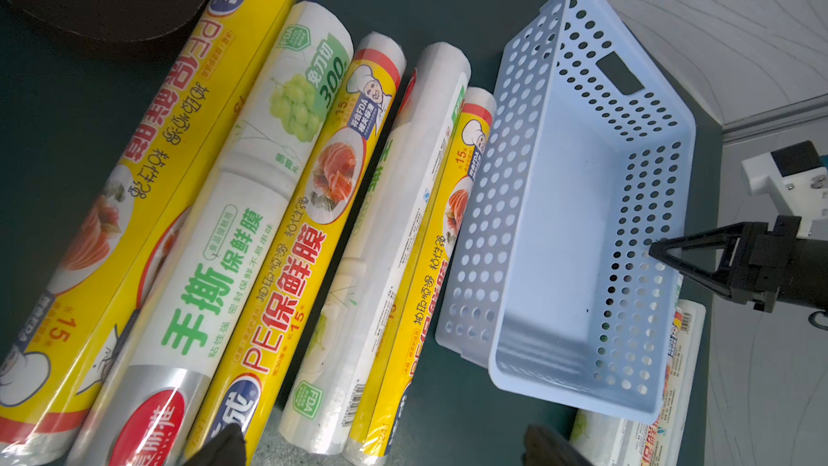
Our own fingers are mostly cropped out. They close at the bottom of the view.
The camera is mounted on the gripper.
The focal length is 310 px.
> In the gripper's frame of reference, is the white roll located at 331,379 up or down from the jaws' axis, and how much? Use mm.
down by 65 mm
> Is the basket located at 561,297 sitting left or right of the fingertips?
right
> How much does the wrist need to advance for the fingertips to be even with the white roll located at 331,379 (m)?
0.089 m
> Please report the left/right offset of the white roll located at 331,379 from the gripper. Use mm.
left by 38 mm
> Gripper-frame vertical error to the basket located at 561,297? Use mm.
down by 112 mm
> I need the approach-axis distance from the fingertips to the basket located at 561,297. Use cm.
26.2 cm
